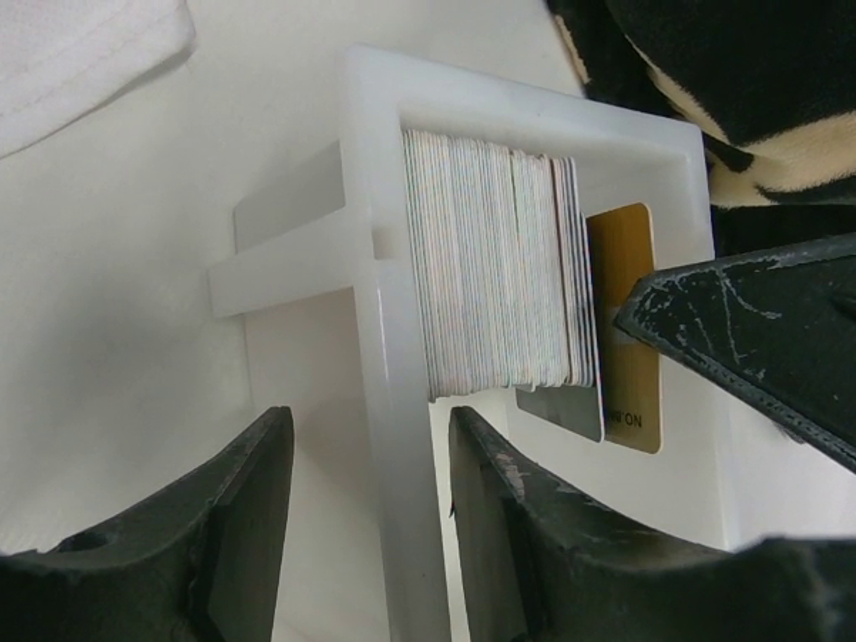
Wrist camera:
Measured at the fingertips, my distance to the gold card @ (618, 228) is 73 millimetres.
